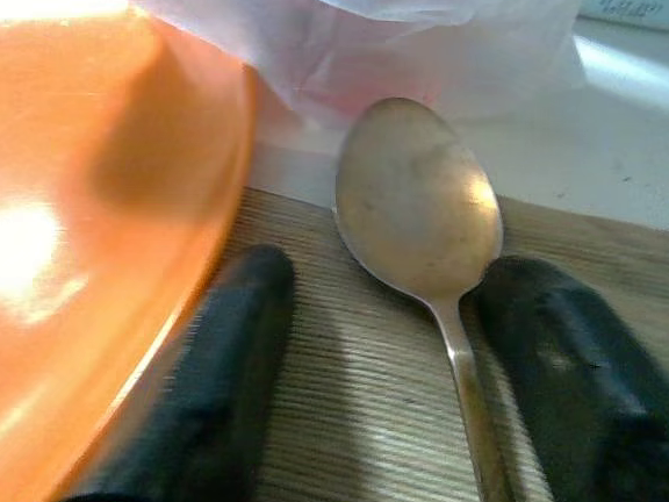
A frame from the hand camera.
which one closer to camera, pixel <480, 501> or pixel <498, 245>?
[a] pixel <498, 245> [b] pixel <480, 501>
b
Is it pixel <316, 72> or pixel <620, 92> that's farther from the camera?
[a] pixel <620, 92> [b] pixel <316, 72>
a
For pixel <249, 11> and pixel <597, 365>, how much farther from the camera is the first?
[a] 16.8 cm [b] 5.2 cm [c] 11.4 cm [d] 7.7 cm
b
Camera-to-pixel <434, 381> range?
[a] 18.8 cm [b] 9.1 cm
b
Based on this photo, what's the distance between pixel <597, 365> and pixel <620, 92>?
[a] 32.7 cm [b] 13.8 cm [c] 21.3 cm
b
